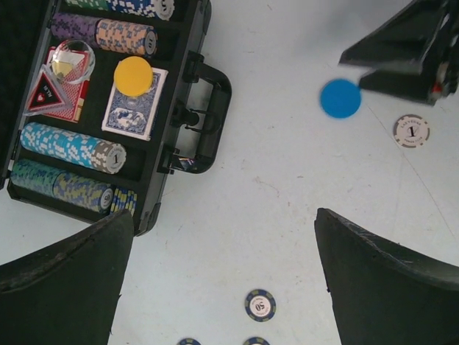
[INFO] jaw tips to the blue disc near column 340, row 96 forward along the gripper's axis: 25.5 cm.
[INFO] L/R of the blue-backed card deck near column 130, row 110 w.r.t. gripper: Left.
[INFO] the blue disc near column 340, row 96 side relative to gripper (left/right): Right.
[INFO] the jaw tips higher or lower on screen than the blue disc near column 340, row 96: Lower.
